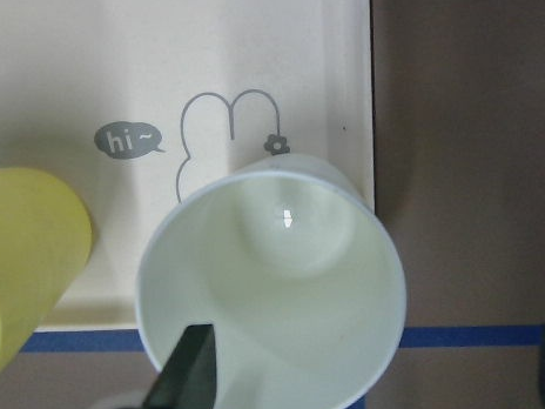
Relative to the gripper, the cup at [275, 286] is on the left.
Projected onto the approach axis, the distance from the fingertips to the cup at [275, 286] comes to 7.2cm.
